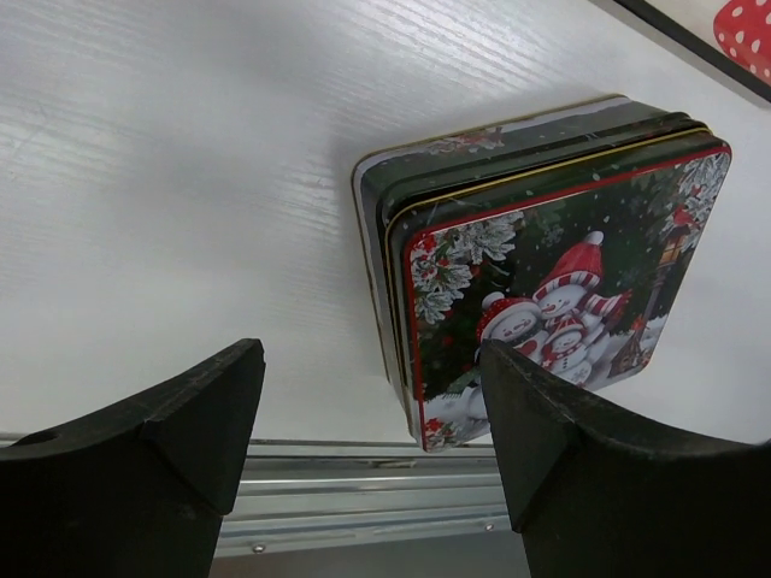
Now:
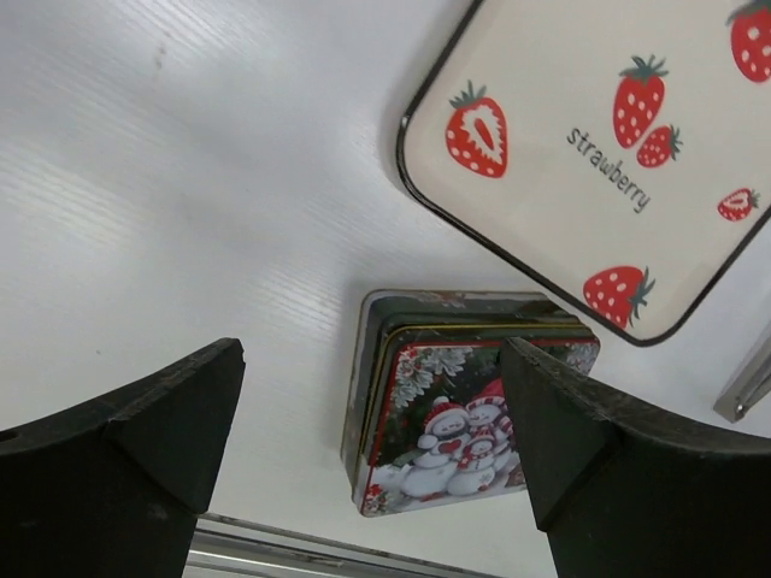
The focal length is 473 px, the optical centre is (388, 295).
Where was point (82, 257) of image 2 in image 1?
out of view
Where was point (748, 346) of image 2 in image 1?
out of view
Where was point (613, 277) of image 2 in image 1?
out of view
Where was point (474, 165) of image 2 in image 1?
out of view
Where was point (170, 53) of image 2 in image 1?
out of view
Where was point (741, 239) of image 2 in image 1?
out of view
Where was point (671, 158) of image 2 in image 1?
out of view
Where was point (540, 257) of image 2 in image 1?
out of view
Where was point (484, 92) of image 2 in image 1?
out of view
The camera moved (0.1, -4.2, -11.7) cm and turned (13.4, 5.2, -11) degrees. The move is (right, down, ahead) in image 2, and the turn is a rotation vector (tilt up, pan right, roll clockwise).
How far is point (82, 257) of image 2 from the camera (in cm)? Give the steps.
Same point in image 1: out of view, so can't triangulate
Depth ≈ 28.1 cm
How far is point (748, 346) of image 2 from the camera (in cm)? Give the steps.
Same point in image 1: out of view, so can't triangulate
Depth ≈ 53.2 cm
